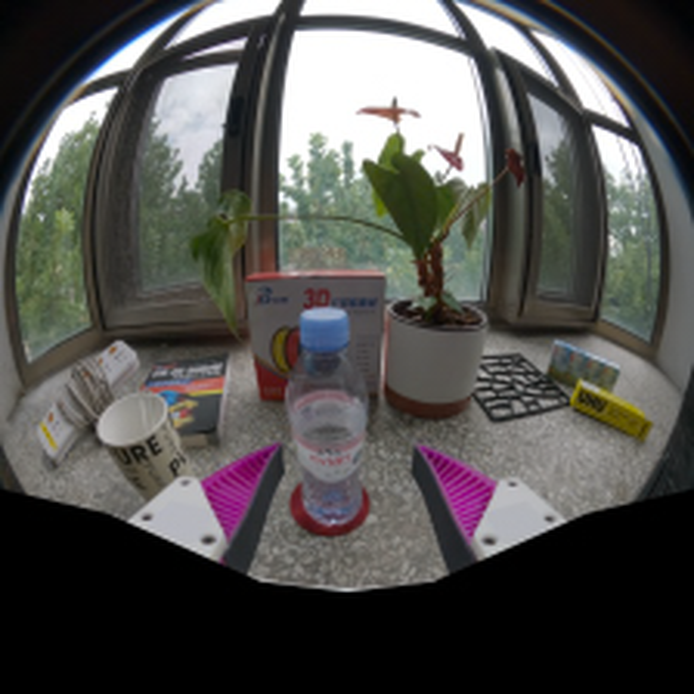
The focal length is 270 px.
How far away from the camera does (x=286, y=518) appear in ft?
0.807

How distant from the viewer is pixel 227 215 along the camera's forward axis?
1.061ft

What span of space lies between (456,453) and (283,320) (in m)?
0.317

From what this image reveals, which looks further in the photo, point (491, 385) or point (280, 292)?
point (491, 385)

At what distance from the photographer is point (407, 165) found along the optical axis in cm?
25.9

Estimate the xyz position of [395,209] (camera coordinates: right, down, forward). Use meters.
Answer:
(0.064, -0.184, 0.328)

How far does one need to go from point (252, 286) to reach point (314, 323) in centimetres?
24.8

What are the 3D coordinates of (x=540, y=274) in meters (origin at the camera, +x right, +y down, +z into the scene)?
(0.668, -0.249, 0.734)

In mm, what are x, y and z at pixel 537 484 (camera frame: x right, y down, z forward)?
(254, 185, 255)

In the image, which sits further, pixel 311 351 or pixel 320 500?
pixel 320 500

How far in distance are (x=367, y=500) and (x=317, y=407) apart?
167 mm

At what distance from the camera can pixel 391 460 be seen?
0.332 m

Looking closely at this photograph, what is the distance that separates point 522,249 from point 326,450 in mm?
774

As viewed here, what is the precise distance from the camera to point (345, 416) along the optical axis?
17.9cm

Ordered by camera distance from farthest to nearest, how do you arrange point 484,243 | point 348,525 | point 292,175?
point 484,243, point 292,175, point 348,525

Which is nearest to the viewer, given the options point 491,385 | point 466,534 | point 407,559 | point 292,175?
point 466,534

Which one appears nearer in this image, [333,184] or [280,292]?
[280,292]

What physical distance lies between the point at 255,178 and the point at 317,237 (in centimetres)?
23.6

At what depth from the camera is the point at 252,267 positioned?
601 mm

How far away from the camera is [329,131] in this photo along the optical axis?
54.9 centimetres

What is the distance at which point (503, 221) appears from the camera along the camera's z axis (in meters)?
0.666

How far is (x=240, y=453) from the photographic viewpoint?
1.095 ft

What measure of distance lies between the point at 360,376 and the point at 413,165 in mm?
248
